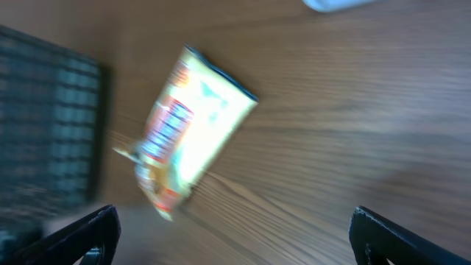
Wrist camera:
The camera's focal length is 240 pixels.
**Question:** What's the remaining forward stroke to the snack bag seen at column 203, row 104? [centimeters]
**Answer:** 23.1

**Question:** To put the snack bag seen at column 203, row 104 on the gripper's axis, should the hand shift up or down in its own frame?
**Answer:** down

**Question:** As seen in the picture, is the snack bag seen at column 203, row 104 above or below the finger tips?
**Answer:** above

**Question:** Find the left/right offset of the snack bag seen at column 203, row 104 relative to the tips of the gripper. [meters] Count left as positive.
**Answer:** +0.041

